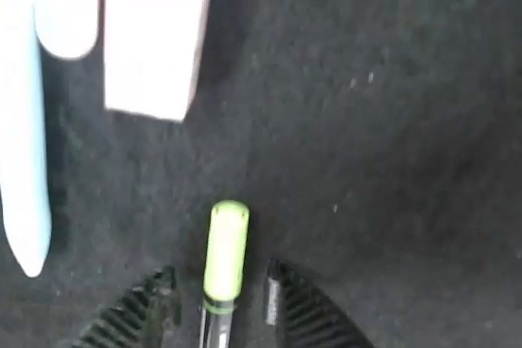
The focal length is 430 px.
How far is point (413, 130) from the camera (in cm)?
9.9
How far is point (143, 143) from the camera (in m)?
0.107
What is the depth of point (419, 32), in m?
0.087
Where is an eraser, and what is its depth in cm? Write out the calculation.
Location: (65, 23)
Edges: (36, 29), (98, 29)
Span in the image = 98 − 36 = 62 px
Real span ≈ 1.4 cm
Distance from the camera = focal length × real span ÷ span in the image = 430 × 1.4 ÷ 62 = 9.7 cm
